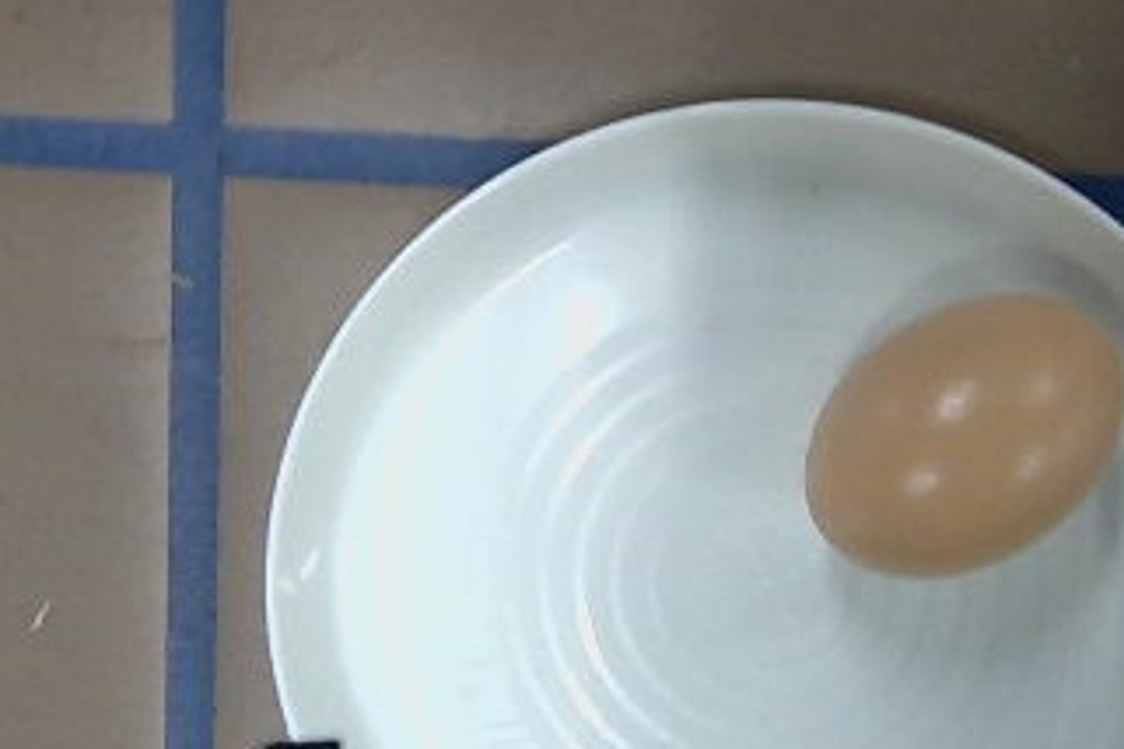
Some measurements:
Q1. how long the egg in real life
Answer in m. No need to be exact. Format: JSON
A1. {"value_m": 0.06}

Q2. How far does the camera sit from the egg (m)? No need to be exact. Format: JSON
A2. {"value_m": 0.28}

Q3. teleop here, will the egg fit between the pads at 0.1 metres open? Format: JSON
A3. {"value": true}

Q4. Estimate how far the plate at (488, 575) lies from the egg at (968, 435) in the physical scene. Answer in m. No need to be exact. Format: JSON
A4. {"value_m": 0.09}

